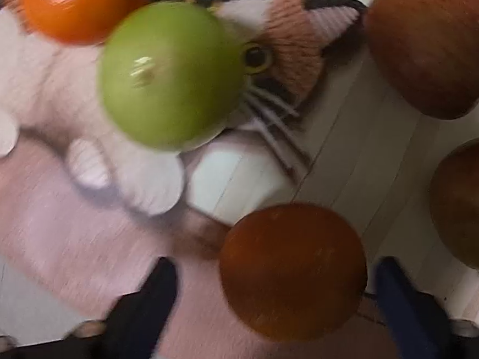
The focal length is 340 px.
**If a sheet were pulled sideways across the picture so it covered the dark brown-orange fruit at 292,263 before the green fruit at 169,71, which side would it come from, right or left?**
Right

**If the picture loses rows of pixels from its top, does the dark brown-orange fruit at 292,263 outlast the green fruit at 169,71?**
Yes

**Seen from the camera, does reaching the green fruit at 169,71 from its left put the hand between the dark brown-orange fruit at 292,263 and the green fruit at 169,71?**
No

